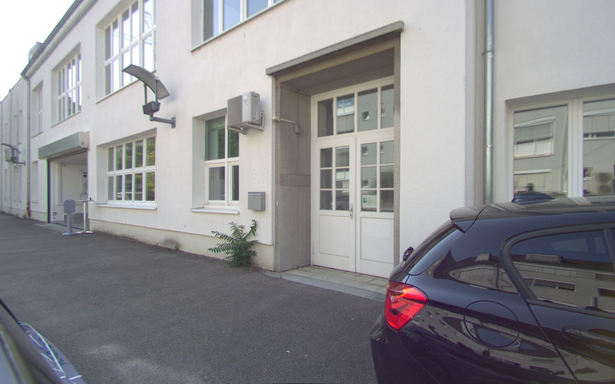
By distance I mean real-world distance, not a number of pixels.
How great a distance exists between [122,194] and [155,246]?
3517 mm

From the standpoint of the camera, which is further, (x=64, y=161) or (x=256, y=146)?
(x=64, y=161)

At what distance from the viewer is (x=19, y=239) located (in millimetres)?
10197

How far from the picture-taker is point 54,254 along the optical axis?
7537 millimetres

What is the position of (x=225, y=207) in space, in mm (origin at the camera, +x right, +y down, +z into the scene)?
(-1713, 356, 7088)

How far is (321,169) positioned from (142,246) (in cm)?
567

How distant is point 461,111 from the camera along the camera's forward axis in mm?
3683

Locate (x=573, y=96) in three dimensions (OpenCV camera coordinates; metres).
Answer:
(3.22, -1.09, 3.80)

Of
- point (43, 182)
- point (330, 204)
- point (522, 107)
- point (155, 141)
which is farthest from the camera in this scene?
point (43, 182)

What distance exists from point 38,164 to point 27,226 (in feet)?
12.9

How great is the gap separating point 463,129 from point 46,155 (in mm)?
18165

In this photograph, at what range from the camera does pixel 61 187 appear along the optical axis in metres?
16.8

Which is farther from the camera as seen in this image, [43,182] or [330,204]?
[43,182]

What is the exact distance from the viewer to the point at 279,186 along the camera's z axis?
5696 mm

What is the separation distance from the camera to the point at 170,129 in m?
8.10

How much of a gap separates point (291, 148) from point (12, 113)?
1063 inches

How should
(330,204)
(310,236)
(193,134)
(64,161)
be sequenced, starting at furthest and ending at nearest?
(64,161) > (193,134) > (330,204) > (310,236)

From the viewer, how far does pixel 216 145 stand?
7849 mm

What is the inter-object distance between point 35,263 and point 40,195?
548 inches

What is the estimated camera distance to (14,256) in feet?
23.9

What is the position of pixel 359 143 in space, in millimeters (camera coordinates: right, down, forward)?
(984, -786, 5499)

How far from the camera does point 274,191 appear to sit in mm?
5705
